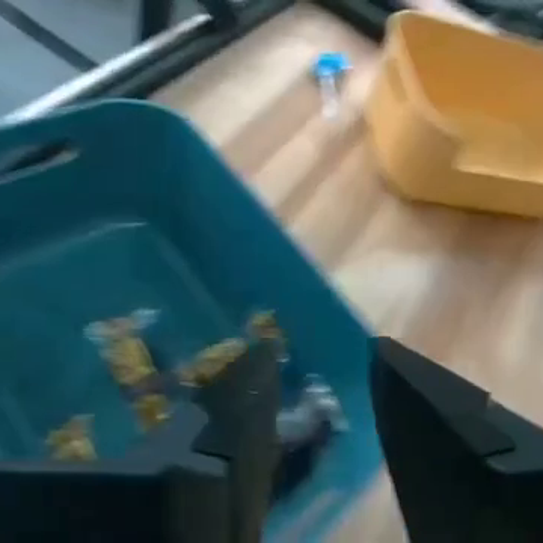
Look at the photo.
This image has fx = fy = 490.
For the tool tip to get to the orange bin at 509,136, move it eight inches right, one inch up and fifteen inches forward.
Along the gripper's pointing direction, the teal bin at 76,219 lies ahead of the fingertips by seven inches.
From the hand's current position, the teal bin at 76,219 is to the left.
